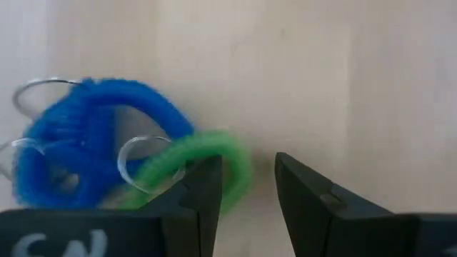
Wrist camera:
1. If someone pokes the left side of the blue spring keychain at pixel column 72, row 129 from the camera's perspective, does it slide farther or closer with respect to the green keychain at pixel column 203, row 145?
closer
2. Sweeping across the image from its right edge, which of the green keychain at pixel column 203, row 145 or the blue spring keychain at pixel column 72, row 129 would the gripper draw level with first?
the green keychain
